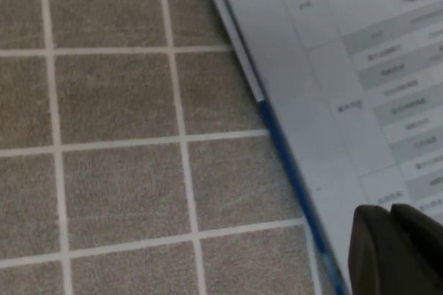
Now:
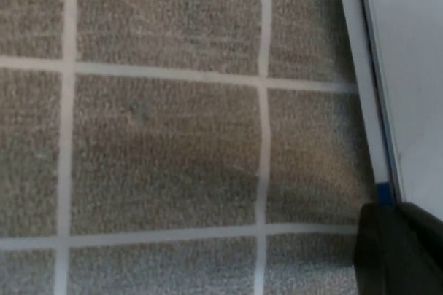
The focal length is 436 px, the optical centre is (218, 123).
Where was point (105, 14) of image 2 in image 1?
[67, 22]
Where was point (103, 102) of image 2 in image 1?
[72, 69]
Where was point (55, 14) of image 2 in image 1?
[38, 25]
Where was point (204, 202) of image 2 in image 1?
[142, 122]
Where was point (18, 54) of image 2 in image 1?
[20, 48]
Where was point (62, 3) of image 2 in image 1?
[42, 19]
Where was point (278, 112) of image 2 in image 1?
[182, 66]
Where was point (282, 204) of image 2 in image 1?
[192, 119]
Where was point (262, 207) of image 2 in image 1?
[179, 122]
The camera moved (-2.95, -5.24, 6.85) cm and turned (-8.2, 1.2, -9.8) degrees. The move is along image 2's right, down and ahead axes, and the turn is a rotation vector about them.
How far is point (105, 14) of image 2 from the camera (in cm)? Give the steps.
Same point in image 1: (67, 22)
Lens distortion: small
With the camera's turn undone = (67, 22) rotated by (8.2, -1.2, 9.8) degrees = (75, -74)
Parallax in y = -74 − 14 = -88 px
Pixels from centre = -74 − 123 = -197 px
Depth = (focal length × move down − pixels from centre × move ahead) / parallax = (436 × (-5.24) − (-197) × 6.85) / (-88) = (-2284.64 − (-1349.45)) / (-88) = -935.19 / (-88) = 10.6 cm
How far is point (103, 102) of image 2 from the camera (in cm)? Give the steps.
Same point in image 1: (72, 69)
Lens distortion: small
With the camera's turn undone = (72, 69) rotated by (8.2, -1.2, 9.8) degrees = (74, -23)
Parallax in y = -23 − 102 = -125 px
Pixels from centre = -23 − 123 = -146 px
Depth = (focal length × move down − pixels from centre × move ahead) / parallax = (436 × (-5.24) − (-146) × 6.85) / (-125) = (-2284.64 − (-1000.1)) / (-125) = -1284.54 / (-125) = 10.3 cm
